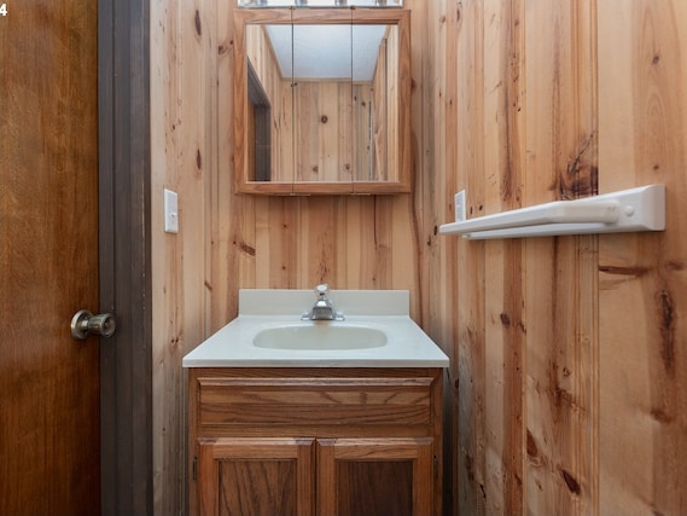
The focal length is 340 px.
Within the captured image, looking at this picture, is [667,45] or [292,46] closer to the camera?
[667,45]

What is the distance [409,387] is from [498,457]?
243 millimetres

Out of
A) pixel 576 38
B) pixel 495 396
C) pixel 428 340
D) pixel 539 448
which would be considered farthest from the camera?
pixel 428 340

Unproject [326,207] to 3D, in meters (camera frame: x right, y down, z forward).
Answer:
(-0.07, -0.19, 1.28)

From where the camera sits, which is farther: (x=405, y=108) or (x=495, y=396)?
(x=405, y=108)

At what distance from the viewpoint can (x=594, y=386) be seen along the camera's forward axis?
0.49 metres

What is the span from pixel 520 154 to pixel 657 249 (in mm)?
349

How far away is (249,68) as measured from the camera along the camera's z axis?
47.8 inches

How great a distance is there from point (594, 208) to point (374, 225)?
893 mm

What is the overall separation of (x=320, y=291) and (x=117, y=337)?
60cm

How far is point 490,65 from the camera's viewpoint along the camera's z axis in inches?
31.5

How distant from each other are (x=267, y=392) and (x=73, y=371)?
0.43 m

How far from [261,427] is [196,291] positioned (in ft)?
1.83

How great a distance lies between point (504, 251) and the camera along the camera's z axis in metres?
0.75

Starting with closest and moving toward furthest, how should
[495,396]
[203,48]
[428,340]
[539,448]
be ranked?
[539,448] < [495,396] < [428,340] < [203,48]

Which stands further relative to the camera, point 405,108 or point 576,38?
point 405,108

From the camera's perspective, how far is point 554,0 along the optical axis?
0.57 meters

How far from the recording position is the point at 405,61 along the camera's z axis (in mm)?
1212

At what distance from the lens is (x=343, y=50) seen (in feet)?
4.03

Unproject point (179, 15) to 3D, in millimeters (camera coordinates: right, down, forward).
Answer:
(-505, -745, 1024)

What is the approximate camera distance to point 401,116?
1.22 m

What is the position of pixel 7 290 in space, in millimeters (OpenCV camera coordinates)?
(-625, 61, 617)

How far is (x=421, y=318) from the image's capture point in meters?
1.28
